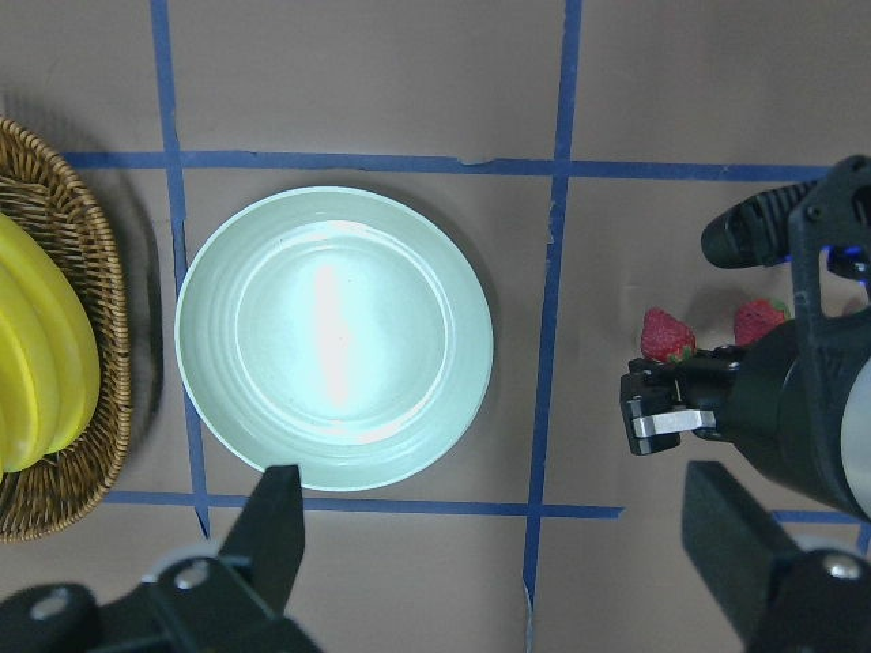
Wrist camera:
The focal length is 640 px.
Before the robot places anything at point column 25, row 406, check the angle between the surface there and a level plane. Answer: 39°.
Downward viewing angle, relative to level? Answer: 74°.
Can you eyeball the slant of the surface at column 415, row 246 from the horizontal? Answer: 23°.
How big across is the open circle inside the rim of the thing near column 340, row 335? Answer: 18.7 cm.
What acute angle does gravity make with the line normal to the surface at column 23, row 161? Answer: 34°.
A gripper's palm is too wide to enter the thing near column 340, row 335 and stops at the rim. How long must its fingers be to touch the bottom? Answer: 1.7 cm.
